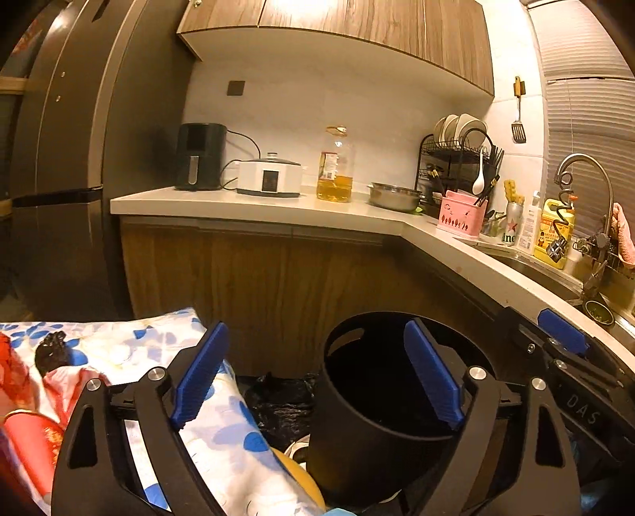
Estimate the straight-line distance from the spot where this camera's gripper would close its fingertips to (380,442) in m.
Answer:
0.138

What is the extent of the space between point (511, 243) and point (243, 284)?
1030mm

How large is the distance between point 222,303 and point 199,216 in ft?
0.972

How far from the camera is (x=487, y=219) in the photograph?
876 mm

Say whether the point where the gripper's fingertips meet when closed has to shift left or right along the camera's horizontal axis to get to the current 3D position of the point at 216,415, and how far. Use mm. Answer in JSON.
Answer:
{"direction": "left", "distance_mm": 114}

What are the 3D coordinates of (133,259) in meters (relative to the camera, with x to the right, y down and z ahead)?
(-0.636, -0.001, 0.685)

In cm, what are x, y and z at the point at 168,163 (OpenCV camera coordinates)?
(-72.1, -47.1, 97.5)

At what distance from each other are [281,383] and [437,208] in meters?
1.060

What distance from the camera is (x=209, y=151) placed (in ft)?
2.975

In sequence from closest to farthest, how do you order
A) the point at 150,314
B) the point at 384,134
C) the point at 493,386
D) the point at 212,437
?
the point at 493,386, the point at 212,437, the point at 150,314, the point at 384,134

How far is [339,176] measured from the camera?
3.298 feet

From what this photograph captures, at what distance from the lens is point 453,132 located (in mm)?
884

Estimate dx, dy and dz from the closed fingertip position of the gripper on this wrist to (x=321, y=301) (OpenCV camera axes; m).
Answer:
(0.019, 0.106, 0.687)

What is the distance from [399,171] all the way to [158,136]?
4.051ft

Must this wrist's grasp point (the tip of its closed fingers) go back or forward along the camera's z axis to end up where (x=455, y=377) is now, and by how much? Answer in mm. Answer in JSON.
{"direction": "back", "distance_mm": 59}

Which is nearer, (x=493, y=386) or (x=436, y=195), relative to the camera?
(x=493, y=386)

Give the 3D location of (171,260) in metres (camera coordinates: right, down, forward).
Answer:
(-0.472, 0.003, 0.705)

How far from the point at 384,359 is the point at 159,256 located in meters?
0.730

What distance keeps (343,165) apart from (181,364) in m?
1.042

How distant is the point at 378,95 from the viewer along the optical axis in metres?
1.081

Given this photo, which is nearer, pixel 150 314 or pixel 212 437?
pixel 212 437

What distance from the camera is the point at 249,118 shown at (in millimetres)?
1058

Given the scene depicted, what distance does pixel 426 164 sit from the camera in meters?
1.217

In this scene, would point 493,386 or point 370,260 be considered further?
point 370,260

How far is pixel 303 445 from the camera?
387 mm

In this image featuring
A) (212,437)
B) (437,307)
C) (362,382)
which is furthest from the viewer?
(437,307)

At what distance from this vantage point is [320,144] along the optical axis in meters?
1.146
